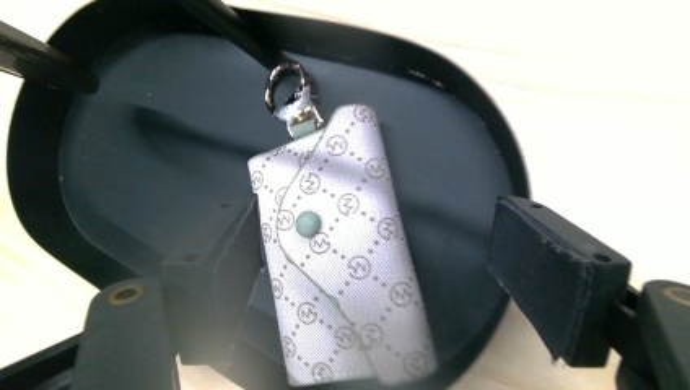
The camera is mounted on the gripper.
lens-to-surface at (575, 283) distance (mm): 67
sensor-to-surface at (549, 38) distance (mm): 147
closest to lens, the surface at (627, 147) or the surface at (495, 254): surface at (495, 254)
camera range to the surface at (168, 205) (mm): 202
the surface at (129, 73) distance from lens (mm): 228
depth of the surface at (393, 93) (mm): 162
